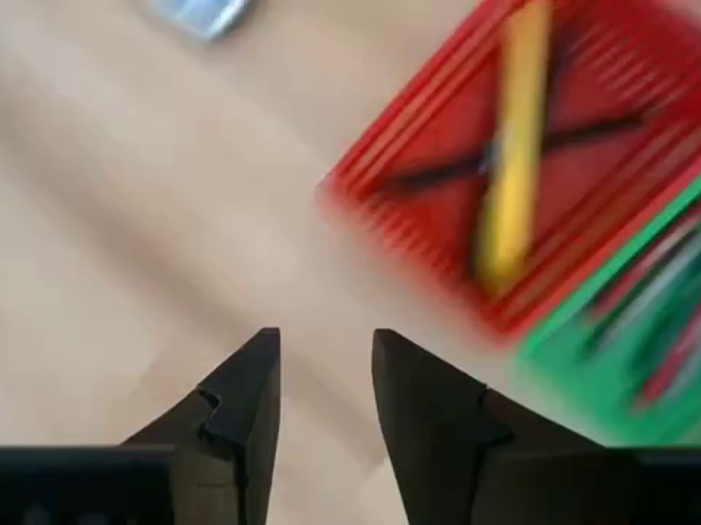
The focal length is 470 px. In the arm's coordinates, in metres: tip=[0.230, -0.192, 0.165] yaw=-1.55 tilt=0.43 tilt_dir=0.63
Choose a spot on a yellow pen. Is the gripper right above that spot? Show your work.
Yellow pen: pixel (510, 146)
Spot straight below the gripper: (379, 294)
Error right in the image ≈ 0.065 m
Error up in the image ≈ 0.078 m
Image right, in the arm's axes = (cos(yaw), sin(yaw)) = (cos(-1.55), sin(-1.55)) = (0.021, -1.000)
Image up, in the arm's axes = (-sin(yaw), cos(yaw)) = (1.000, 0.021)
Move = error right · image right + error up · image up = 0.065 · (0.021, -1.000) + 0.078 · (1.000, 0.021) = (0.079, -0.063) m
New position = tip + move = (0.230, -0.192) + (0.079, -0.063) = (0.309, -0.255) m
Length of the move = √(0.079² + (-0.063)²) = 0.101 m
Lined up (within 0.02 m)? 0.101 ≥ 0.02, so no
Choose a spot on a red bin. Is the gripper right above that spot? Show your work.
Red bin: pixel (554, 161)
Spot straight below the gripper: (379, 294)
Error right in the image ≈ 0.091 m
Error up in the image ≈ 0.074 m
Image right, in the arm's axes = (cos(yaw), sin(yaw)) = (cos(-1.55), sin(-1.55)) = (0.021, -1.000)
Image up, in the arm's axes = (-sin(yaw), cos(yaw)) = (1.000, 0.021)
Move = error right · image right + error up · image up = 0.091 · (0.021, -1.000) + 0.074 · (1.000, 0.021) = (0.076, -0.089) m
New position = tip + move = (0.230, -0.192) + (0.076, -0.089) = (0.306, -0.281) m
Length of the move = √(0.076² + (-0.089)²) = 0.117 m
Lined up (within 0.02 m)? 0.117 ≥ 0.02, so no
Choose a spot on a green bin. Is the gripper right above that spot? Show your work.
Green bin: pixel (656, 336)
Spot straight below the gripper: (379, 294)
Error right in the image ≈ 0.143 m
Error up in the image ≈ -0.018 m
Image right, in the arm's axes = (cos(yaw), sin(yaw)) = (cos(-1.55), sin(-1.55)) = (0.021, -1.000)
Image up, in the arm's axes = (-sin(yaw), cos(yaw)) = (1.000, 0.021)
Move = error right · image right + error up · image up = 0.143 · (0.021, -1.000) + (-0.018) · (1.000, 0.021) = (-0.015, -0.143) m
New position = tip + move = (0.230, -0.192) + (-0.015, -0.143) = (0.215, -0.335) m
Length of the move = √((-0.015)² + (-0.143)²) = 0.144 m
Lined up (within 0.02 m)? 0.144 ≥ 0.02, so no
